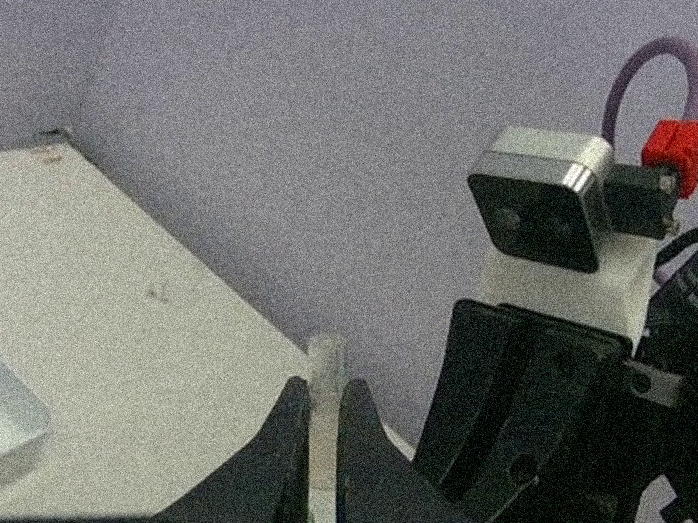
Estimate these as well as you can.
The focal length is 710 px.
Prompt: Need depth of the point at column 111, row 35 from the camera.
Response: 892mm

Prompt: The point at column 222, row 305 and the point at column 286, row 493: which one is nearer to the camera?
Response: The point at column 286, row 493

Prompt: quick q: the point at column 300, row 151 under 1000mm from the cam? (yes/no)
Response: Yes

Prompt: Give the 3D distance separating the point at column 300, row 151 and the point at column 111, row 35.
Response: 293mm

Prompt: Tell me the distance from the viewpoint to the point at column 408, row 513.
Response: 77mm

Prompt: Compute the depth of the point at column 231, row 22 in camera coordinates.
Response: 816mm

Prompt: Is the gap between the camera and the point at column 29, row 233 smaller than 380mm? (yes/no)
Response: No

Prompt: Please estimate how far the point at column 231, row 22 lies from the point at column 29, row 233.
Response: 320mm

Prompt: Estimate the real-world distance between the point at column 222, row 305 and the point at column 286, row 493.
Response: 721mm

